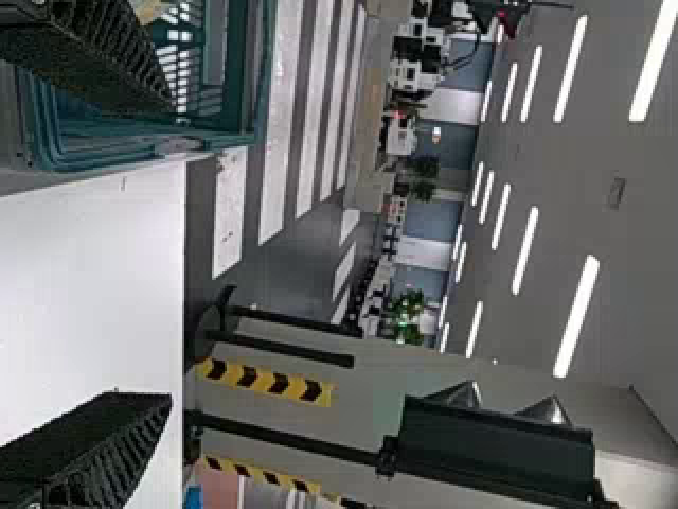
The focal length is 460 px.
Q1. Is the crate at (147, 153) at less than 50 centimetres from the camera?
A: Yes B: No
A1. A: Yes

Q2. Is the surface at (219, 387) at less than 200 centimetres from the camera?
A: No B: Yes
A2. A: No

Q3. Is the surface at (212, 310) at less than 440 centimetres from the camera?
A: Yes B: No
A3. A: Yes

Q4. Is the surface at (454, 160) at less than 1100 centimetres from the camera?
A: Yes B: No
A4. B: No

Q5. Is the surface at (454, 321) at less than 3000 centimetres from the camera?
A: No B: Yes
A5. B: Yes

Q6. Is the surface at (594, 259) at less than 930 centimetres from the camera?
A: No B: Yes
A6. B: Yes

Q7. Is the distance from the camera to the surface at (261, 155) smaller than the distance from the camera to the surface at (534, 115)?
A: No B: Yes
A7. B: Yes

